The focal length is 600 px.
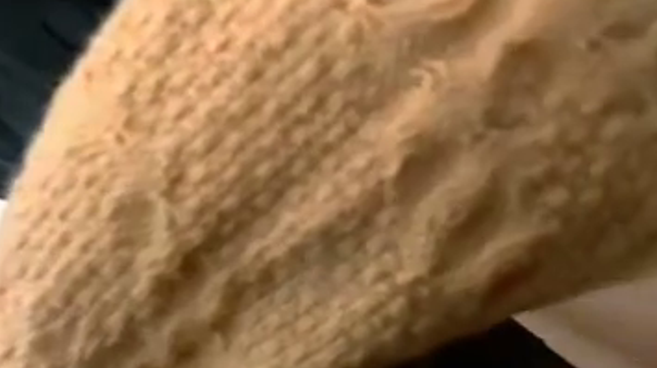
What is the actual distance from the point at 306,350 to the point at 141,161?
2.6 centimetres

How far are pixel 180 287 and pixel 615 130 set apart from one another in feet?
0.151

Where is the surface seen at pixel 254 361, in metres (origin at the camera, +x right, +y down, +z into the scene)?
(-0.008, 0.019, 0.063)

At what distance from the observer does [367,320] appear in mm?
62

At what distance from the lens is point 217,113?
2.33 inches

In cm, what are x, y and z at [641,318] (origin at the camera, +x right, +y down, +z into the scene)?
(8.7, 3.8, 16.0)

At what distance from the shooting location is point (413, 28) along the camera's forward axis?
0.056m

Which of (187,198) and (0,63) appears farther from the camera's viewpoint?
(0,63)

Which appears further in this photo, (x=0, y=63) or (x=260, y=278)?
(x=0, y=63)

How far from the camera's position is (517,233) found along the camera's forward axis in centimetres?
6.0

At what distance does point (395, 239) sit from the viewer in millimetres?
60

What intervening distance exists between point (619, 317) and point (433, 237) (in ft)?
0.428

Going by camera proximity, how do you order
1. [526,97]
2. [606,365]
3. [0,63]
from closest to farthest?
1. [526,97]
2. [0,63]
3. [606,365]

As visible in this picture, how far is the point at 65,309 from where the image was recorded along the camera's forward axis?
0.204 ft

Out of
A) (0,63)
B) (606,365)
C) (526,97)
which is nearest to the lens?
(526,97)

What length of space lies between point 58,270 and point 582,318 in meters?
0.151

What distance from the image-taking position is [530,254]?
60 millimetres

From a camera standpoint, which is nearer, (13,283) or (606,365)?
(13,283)

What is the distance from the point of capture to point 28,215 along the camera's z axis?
0.210 ft

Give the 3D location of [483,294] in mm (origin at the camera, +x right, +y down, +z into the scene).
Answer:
(16, 12, 61)

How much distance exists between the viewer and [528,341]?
73 millimetres

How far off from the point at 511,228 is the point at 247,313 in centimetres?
2.9
